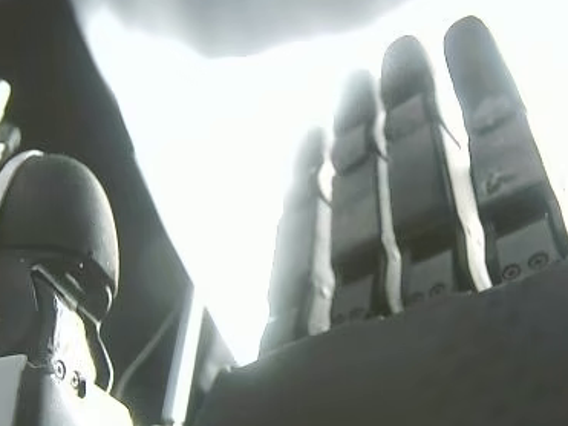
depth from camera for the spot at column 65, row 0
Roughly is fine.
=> 0.59 metres.
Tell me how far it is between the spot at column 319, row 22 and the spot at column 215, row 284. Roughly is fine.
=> 0.39 metres.
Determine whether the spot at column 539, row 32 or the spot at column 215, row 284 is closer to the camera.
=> The spot at column 539, row 32.
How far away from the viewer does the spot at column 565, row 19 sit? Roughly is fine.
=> 0.29 metres.
